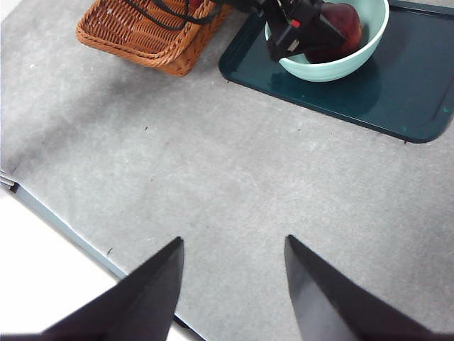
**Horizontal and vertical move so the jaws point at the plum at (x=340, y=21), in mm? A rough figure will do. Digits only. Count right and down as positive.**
[104, -93]

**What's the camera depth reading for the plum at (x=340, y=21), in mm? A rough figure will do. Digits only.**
313

